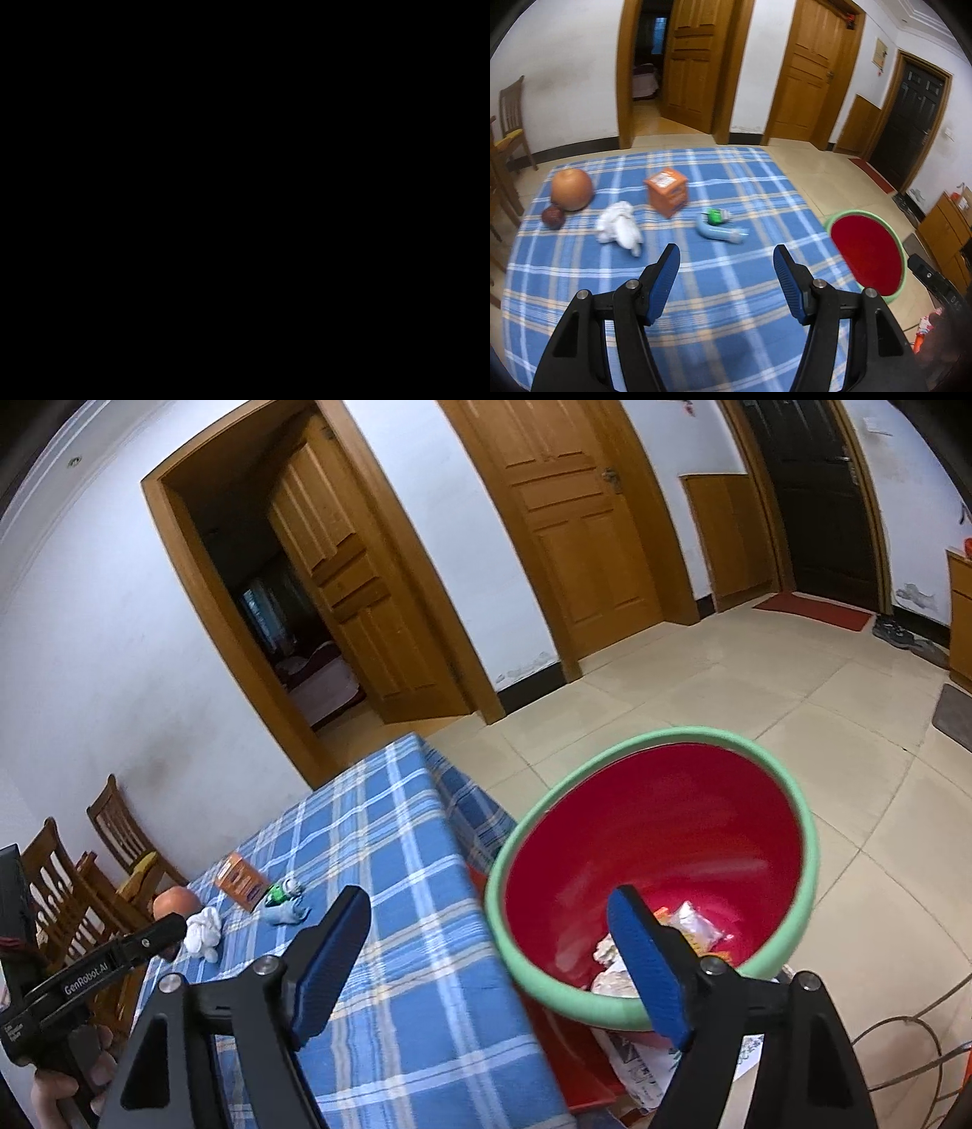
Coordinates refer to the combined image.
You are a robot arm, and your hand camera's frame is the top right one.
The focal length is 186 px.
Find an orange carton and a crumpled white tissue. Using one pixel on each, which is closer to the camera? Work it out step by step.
Orange carton: pixel (667, 191), depth ≈ 22.7 cm
Crumpled white tissue: pixel (619, 226), depth ≈ 18.2 cm
Comparison: 18.2 < 22.7
Closer to the camera: crumpled white tissue
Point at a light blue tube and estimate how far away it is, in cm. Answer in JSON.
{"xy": [720, 232], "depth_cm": 23.5}
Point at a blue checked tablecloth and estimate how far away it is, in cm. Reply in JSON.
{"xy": [731, 301], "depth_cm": 18.5}
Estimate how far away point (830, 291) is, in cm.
6.6
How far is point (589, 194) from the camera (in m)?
0.234
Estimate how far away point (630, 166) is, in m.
0.331
